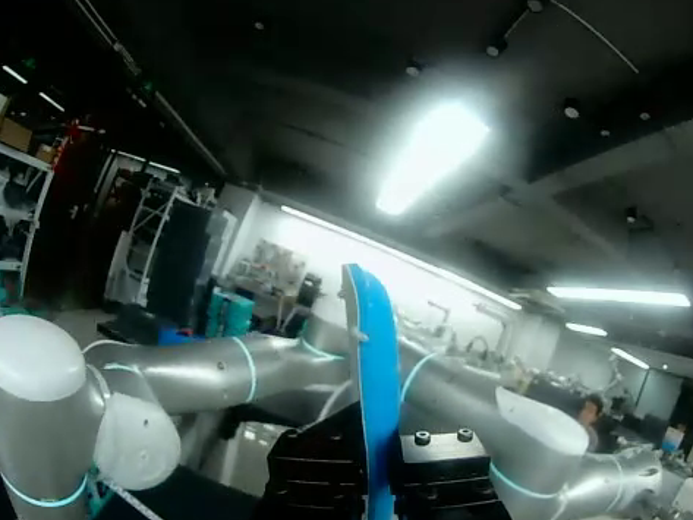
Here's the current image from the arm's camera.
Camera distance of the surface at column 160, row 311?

1.69 meters

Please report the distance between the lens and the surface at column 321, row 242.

5.82 meters

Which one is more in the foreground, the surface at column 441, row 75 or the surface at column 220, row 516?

The surface at column 220, row 516

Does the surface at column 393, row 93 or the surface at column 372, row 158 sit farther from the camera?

The surface at column 372, row 158

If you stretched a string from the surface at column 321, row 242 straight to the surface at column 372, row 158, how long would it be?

2.36 meters

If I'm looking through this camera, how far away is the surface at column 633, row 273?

3.10 meters

